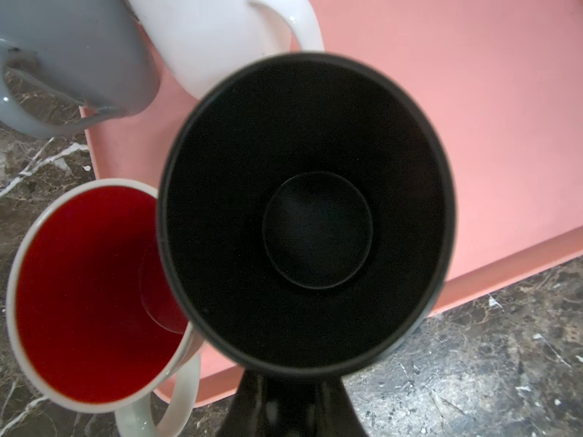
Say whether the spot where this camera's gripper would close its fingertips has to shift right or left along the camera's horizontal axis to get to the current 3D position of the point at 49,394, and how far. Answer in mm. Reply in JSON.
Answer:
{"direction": "left", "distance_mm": 91}

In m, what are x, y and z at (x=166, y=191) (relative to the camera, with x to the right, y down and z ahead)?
(-0.036, -0.007, 0.070)

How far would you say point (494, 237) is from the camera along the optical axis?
6.48 inches

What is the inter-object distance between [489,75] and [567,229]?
11.2 cm

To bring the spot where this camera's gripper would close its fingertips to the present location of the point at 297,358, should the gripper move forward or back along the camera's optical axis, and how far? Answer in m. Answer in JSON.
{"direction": "back", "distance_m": 0.027}

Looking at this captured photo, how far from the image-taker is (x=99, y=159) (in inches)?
7.28

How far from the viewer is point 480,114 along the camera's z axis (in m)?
0.175

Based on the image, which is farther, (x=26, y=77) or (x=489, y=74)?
(x=489, y=74)

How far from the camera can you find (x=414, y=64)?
184 mm

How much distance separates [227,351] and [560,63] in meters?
0.273

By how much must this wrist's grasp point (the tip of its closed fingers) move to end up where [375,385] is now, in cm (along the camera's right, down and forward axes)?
(5.7, 5.1, 6.7)

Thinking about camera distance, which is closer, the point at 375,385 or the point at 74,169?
the point at 375,385

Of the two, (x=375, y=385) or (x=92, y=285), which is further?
(x=375, y=385)

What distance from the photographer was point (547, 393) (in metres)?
0.153

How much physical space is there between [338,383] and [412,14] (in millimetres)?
240

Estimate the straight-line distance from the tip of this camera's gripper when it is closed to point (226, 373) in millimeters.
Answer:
95

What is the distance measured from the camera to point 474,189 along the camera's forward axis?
16.9 centimetres

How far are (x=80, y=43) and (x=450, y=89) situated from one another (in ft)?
0.766

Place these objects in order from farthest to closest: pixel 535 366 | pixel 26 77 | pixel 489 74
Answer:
pixel 489 74
pixel 535 366
pixel 26 77

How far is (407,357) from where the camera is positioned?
0.530 feet

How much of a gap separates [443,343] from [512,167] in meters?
0.121

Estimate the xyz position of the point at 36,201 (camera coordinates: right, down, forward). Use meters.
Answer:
(-0.209, -0.013, 0.198)

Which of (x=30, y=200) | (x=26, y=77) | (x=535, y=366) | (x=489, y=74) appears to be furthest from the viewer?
(x=30, y=200)

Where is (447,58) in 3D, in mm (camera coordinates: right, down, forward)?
(116, -111, 183)

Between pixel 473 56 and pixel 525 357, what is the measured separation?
19.6cm

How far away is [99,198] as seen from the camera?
10.9cm

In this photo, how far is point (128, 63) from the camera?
6.20 inches
